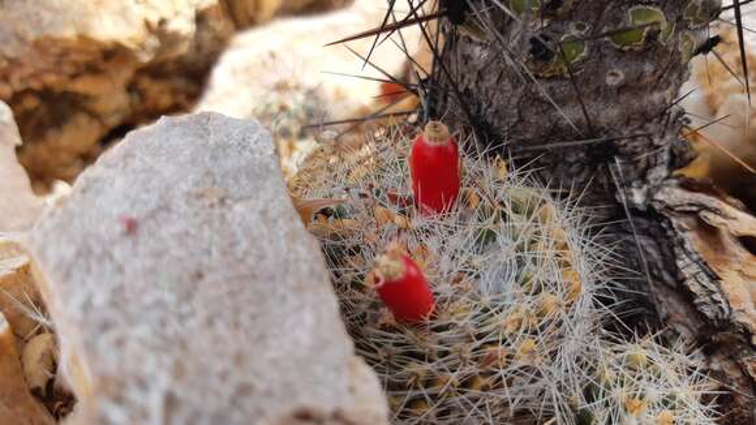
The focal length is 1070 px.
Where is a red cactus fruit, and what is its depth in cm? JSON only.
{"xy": [434, 170], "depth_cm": 16.4}
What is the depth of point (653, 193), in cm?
19.8
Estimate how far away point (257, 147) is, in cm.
15.1
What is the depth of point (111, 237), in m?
0.131
